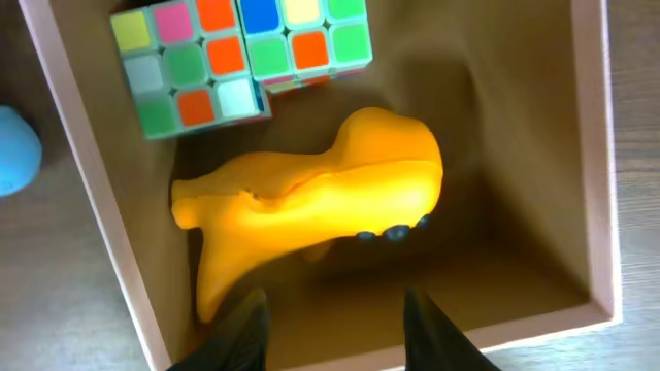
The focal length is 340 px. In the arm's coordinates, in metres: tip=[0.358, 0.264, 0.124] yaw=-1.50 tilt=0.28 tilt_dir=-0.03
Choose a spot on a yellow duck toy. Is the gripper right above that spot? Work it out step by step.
Yellow duck toy: at (278, 202)
Where the gripper would land: (323, 235)
Offset right in the image: about -0.021 m
Offset up in the image: about 0.018 m
Image right, in the arm's axes = (cos(yaw), sin(yaw)) = (cos(-1.50), sin(-1.50)) = (0.071, -0.997)
Image up, in the arm's axes = (-sin(yaw), cos(yaw)) = (0.997, 0.071)
Move = offset right * image right + offset up * image up = -0.021 * (0.071, -0.997) + 0.018 * (0.997, 0.071) = (0.016, 0.022) m
New position = tip + move = (0.358, 0.264) + (0.016, 0.022) = (0.374, 0.286) m
Distance to move = sqrt(0.016^2 + 0.022^2) = 0.027 m
Lined up (within 0.02 m)? 0.027 >= 0.02, so no
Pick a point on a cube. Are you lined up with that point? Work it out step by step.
Cube: at (223, 49)
Where the gripper would land: (323, 235)
Offset right in the image: about -0.046 m
Offset up in the image: about 0.086 m
Image right, in the arm's axes = (cos(yaw), sin(yaw)) = (cos(-1.50), sin(-1.50)) = (0.071, -0.997)
Image up, in the arm's axes = (-sin(yaw), cos(yaw)) = (0.997, 0.071)
Move = offset right * image right + offset up * image up = -0.046 * (0.071, -0.997) + 0.086 * (0.997, 0.071) = (0.082, 0.052) m
New position = tip + move = (0.358, 0.264) + (0.082, 0.052) = (0.440, 0.316) m
Distance to move = sqrt(0.082^2 + 0.052^2) = 0.097 m
Lined up (within 0.02 m)? 0.097 >= 0.02, so no
